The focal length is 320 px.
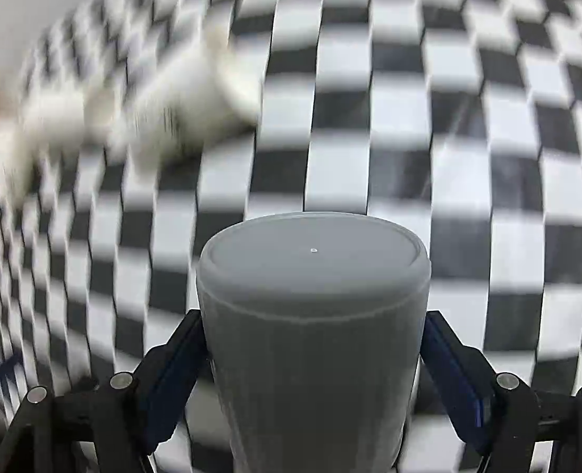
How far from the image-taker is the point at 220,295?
0.083m

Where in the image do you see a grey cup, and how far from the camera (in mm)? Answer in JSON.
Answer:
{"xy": [314, 345], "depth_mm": 75}

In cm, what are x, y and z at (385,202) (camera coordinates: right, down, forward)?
(5.3, -1.9, 17.7)

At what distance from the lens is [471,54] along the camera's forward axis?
16.9 centimetres

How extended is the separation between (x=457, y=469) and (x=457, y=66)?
0.260 m

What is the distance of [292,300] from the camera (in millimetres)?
76

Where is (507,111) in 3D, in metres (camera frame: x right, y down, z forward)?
(0.135, -0.079, 0.160)

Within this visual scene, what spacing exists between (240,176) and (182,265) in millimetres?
71

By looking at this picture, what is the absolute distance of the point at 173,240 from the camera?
8.43 inches

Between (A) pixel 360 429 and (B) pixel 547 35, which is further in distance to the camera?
(B) pixel 547 35

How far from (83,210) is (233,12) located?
0.216m

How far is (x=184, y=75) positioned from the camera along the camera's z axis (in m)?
0.160

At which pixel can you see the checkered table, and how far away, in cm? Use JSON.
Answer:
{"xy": [526, 187], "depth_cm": 15.3}

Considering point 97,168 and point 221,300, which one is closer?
point 221,300

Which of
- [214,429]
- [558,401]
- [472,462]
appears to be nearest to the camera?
[558,401]

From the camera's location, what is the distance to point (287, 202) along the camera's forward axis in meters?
0.194

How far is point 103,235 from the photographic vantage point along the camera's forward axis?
23.6cm

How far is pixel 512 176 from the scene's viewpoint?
15.6 centimetres

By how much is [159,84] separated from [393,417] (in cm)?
20.1
